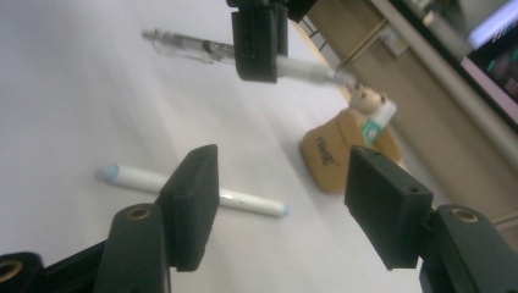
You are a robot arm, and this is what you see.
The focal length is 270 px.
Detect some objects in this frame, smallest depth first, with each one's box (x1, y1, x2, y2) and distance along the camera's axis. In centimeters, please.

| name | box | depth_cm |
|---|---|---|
| white marker | [104, 164, 291, 217] | 16.5 |
| small teddy bear | [349, 84, 387, 116] | 25.1 |
| white glue stick | [363, 99, 397, 144] | 27.2 |
| brown pen holder | [301, 110, 403, 194] | 27.9 |

